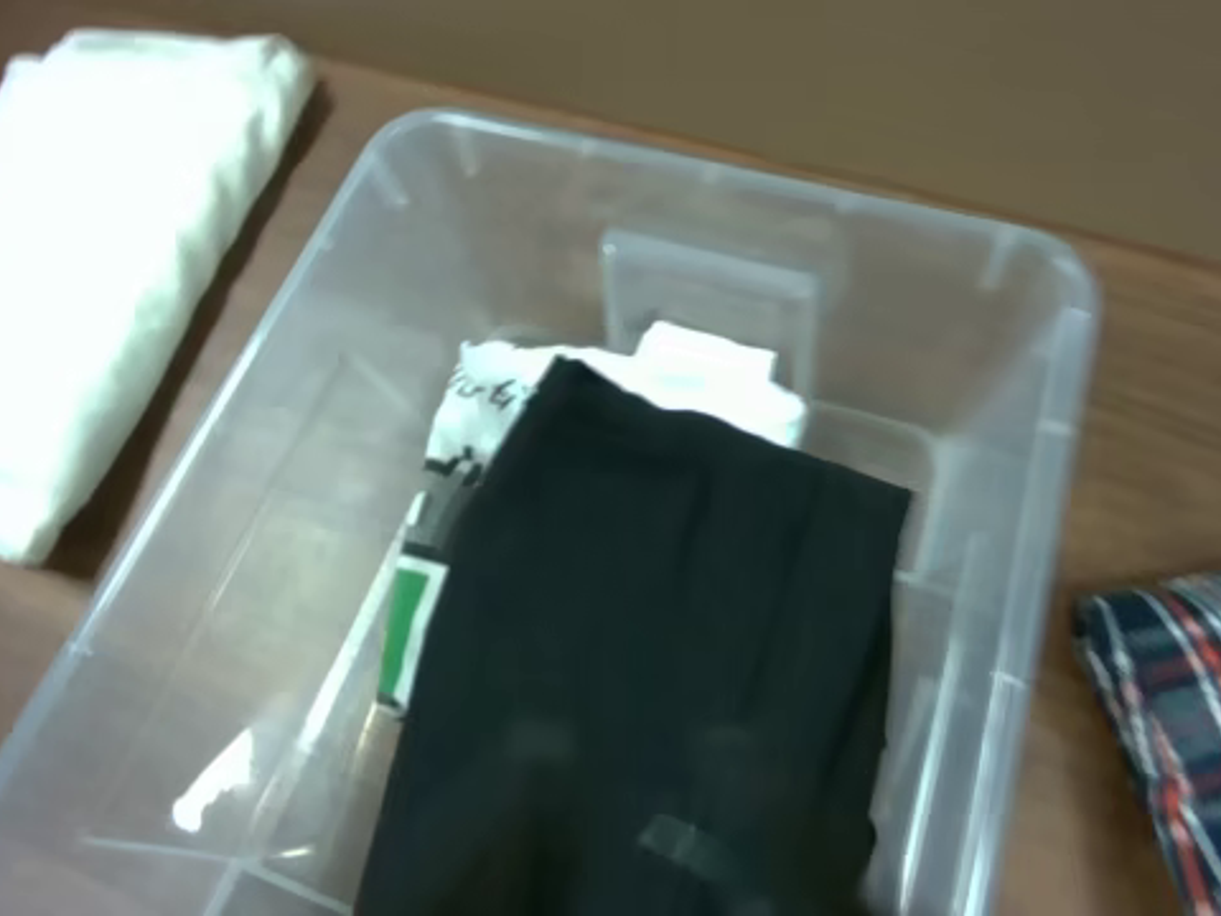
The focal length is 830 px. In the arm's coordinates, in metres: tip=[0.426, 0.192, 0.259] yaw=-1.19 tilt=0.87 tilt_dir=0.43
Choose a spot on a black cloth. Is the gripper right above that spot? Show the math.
Black cloth: at (665, 634)
Going straight down, the gripper lands at: (691, 812)
Gap right in the image ~ -0.008 m
Gap up in the image ~ 0.056 m
Image right, in the arm's axes = (cos(yaw), sin(yaw)) = (cos(-1.19), sin(-1.19)) = (0.372, -0.928)
Image up, in the arm's axes = (-sin(yaw), cos(yaw)) = (0.928, 0.372)
Move = gap right * image right + gap up * image up = -0.008 * (0.372, -0.928) + 0.056 * (0.928, 0.372) = (0.049, 0.028) m
New position = tip + move = (0.426, 0.192) + (0.049, 0.028) = (0.475, 0.220) m
Length of the move = sqrt(0.049**2 + 0.028**2) = 0.056 m
Lined up (within 0.02 m)? 0.056 >= 0.02, so no
